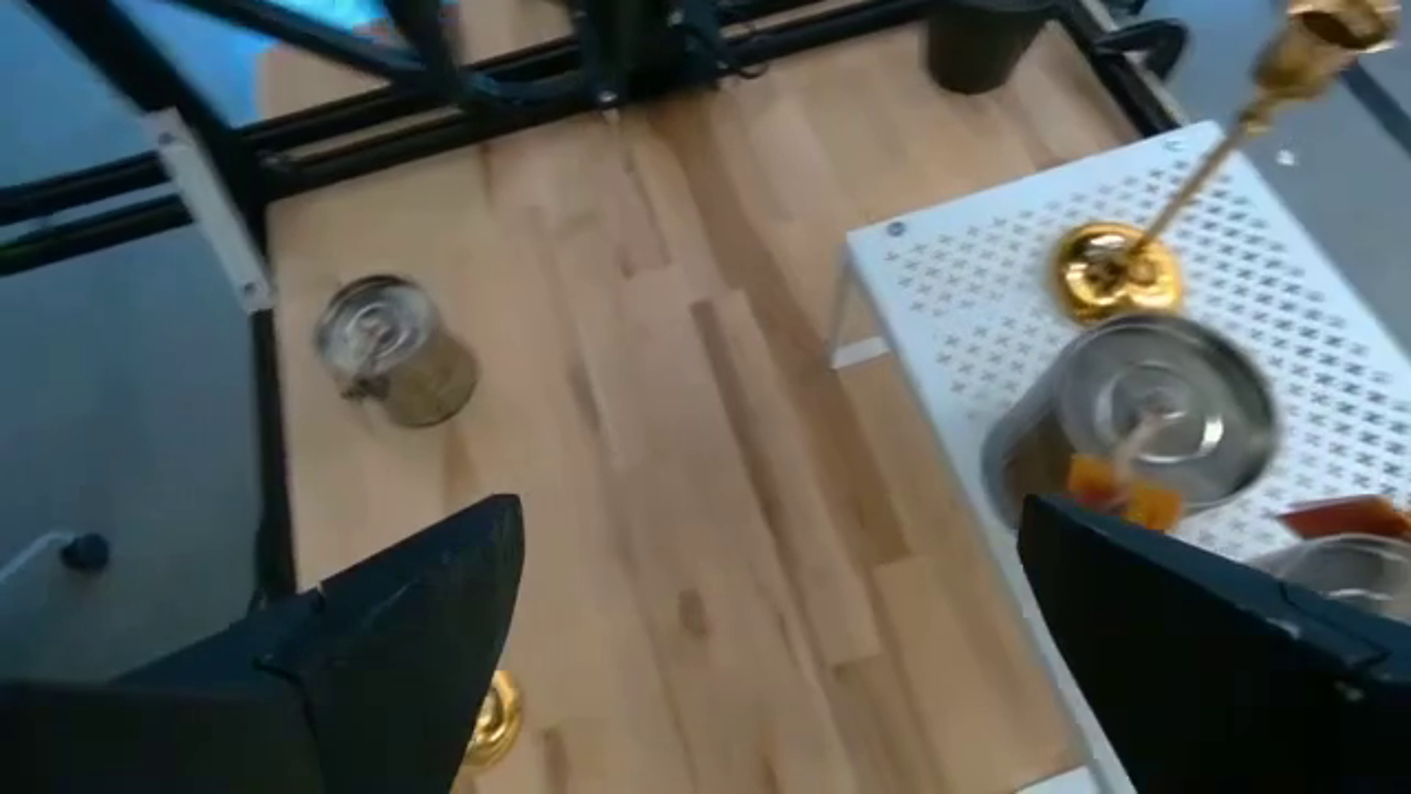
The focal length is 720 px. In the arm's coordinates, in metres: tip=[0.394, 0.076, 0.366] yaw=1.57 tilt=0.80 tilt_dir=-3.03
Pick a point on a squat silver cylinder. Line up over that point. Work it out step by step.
Squat silver cylinder: pixel (400, 362)
Where the gripper would land: (804, 677)
Gap right in the picture ≈ -0.249 m
Gap up in the picture ≈ 0.182 m
Picture right, in the arm's axes = (cos(yaw), sin(yaw)) = (cos(1.57), sin(1.57)) = (0.001, 1.000)
Picture up, in the arm's axes = (-sin(yaw), cos(yaw)) = (-1.000, 0.001)
Move = gap right × picture right + gap up × picture up = -0.249 × (0.001, 1.000) + 0.182 × (-1.000, 0.001) = (-0.182, -0.249) m
Target = tip + move = (0.394, 0.076) + (-0.182, -0.249) = (0.212, -0.173) m
Length of the move = √((-0.182)² + (-0.249)²) = 0.308 m
Lined up to begin with (within 0.02 m)? 0.308 ≥ 0.02, so no
